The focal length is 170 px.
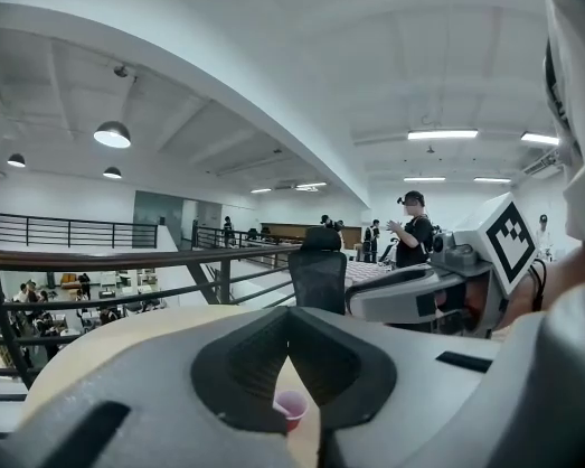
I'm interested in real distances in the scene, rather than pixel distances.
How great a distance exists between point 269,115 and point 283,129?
0.811 ft

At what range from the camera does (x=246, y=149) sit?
15.753 feet

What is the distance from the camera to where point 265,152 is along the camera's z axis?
5003 mm

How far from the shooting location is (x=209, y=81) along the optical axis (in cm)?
83.3

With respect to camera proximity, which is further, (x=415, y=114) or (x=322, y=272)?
(x=415, y=114)

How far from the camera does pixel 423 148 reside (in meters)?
3.617

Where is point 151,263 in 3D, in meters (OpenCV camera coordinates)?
(-0.734, 0.165, 0.723)

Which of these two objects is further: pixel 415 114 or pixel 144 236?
pixel 144 236

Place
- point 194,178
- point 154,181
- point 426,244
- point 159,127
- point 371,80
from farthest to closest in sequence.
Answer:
point 194,178, point 154,181, point 159,127, point 371,80, point 426,244

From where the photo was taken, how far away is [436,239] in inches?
6.31

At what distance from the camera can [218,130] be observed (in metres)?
3.781

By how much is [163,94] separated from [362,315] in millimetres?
4484

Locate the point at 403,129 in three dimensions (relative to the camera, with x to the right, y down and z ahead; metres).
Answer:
(2.637, -2.425, 3.170)

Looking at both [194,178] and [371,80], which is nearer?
[371,80]

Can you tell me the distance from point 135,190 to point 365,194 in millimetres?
7769

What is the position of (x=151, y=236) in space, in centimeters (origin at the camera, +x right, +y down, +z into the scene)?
(-520.3, 16.5, 513.8)

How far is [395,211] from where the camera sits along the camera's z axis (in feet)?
18.692

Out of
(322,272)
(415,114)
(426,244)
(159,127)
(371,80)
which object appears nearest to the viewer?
(322,272)

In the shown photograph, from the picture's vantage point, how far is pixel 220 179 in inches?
259.66

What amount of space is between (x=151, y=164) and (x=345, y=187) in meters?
6.353

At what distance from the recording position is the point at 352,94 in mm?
2454

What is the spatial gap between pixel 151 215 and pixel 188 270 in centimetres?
320.9

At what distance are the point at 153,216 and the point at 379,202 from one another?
27.857ft
